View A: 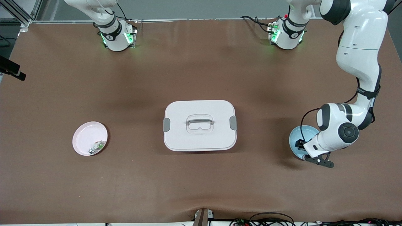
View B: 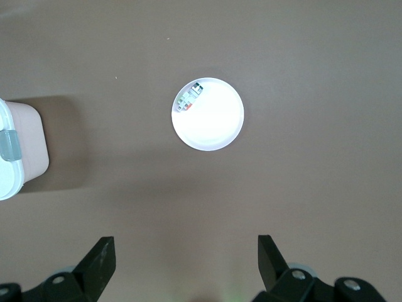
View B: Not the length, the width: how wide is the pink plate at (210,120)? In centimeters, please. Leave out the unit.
18.7
